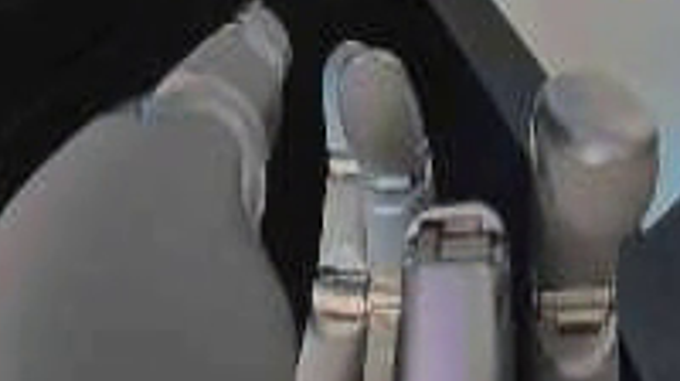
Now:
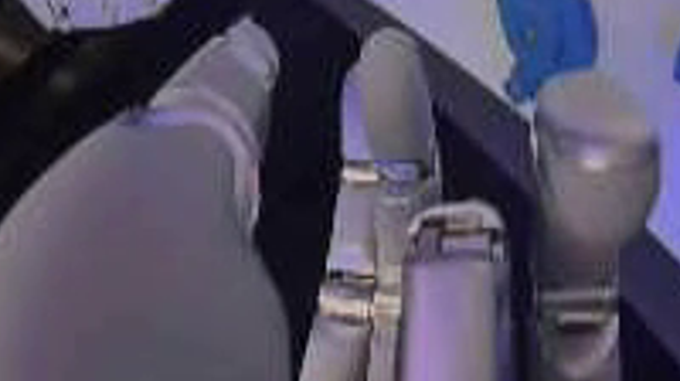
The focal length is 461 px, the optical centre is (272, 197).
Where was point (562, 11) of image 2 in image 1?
out of view
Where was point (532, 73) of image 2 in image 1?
out of view
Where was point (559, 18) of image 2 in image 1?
out of view
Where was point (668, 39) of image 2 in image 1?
out of view
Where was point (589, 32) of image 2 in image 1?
out of view
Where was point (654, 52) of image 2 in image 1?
out of view
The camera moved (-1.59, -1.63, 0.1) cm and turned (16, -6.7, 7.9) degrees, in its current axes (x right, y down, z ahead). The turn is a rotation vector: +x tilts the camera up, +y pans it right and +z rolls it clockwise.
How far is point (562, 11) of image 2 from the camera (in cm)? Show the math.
Same point in image 1: out of view, so can't triangulate
Depth by eye ≈ 19.0 cm
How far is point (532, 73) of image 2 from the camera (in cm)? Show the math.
Same point in image 1: out of view, so can't triangulate
Depth by eye ≈ 23.1 cm
